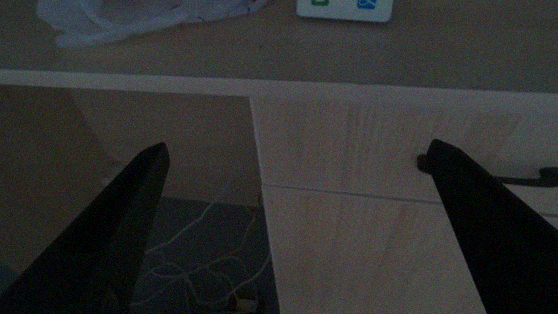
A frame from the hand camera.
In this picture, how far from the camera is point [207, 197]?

140.6 cm

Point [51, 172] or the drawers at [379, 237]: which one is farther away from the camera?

Point [51, 172]

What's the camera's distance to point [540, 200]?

32.3 cm

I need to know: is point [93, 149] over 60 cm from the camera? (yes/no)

Yes

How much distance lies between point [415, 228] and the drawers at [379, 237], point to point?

4.7 cm

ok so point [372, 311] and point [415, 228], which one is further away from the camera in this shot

Point [372, 311]

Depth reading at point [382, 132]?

28.6 cm

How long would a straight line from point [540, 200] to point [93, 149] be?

129.4 cm

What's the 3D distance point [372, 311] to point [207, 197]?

90.9 cm

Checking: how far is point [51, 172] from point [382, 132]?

110.9 cm

